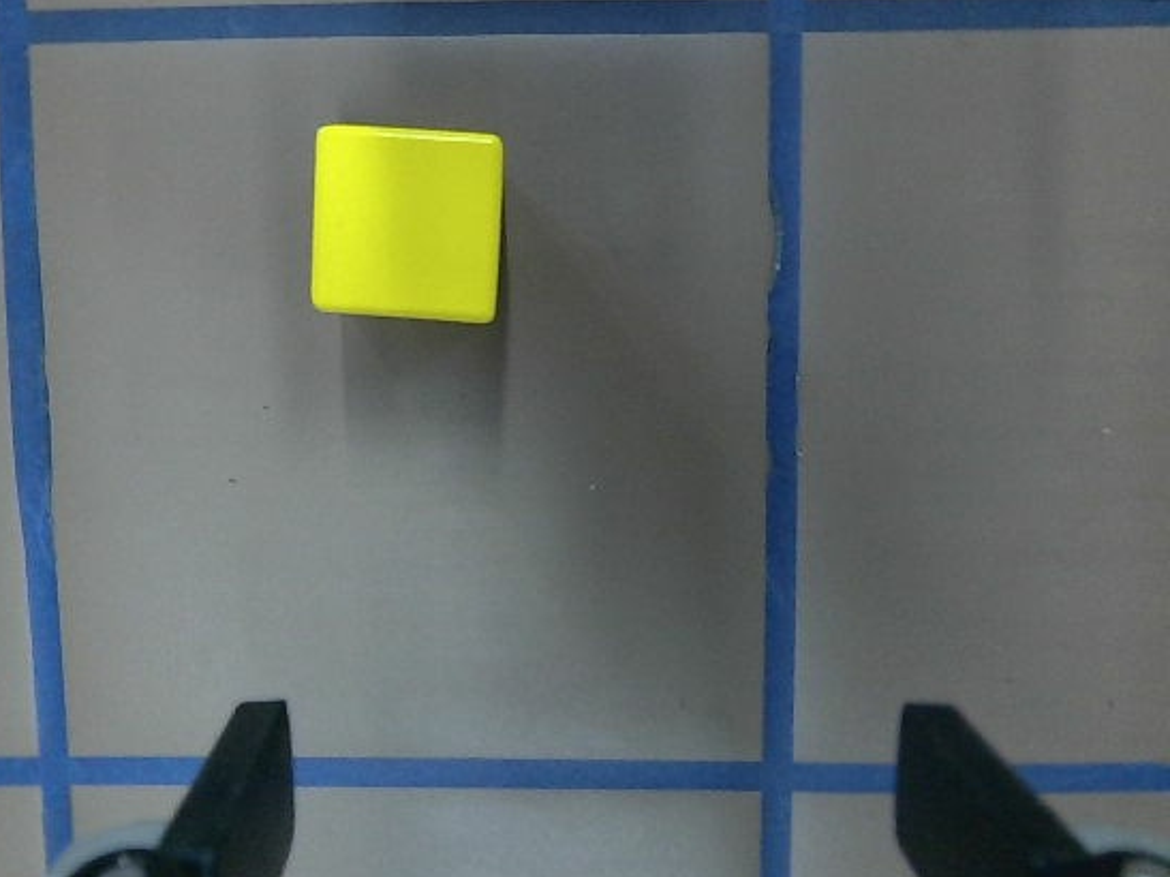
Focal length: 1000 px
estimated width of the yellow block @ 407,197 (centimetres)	4.9
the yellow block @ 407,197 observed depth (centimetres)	26.4
